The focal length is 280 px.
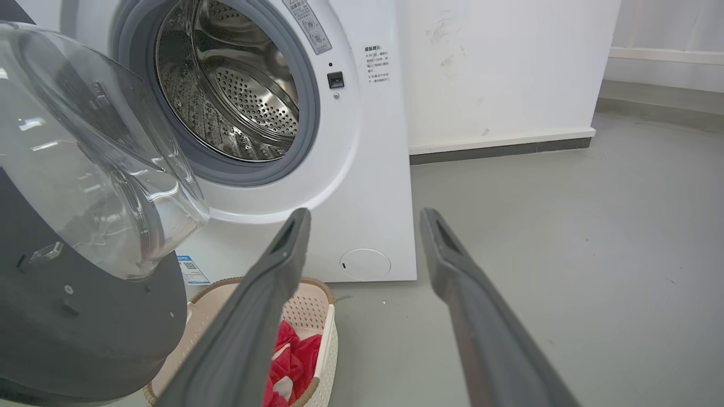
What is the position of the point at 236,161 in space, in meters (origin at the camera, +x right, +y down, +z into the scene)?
(-0.252, -0.082, 0.575)

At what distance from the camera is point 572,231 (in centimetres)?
72.0

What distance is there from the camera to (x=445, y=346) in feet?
1.80

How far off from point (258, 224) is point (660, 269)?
2.898 ft

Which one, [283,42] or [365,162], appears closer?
[283,42]

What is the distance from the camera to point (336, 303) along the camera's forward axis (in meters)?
0.67

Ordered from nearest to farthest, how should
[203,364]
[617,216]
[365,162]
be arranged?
[203,364] → [365,162] → [617,216]

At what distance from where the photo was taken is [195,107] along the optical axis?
2.461 ft

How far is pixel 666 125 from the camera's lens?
3.378 feet

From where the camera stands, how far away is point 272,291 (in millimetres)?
78

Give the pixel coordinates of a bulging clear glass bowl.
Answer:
(95, 163)

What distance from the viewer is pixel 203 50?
2.492ft

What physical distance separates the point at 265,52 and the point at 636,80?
1635mm

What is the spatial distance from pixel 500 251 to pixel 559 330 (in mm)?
219

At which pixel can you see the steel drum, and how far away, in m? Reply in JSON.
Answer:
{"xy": [237, 90], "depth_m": 0.817}

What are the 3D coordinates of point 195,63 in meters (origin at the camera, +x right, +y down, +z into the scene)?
(-0.455, -0.387, 0.772)

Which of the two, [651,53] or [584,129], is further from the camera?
[651,53]

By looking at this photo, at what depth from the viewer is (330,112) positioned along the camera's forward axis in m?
0.45

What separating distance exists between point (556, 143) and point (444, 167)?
410mm
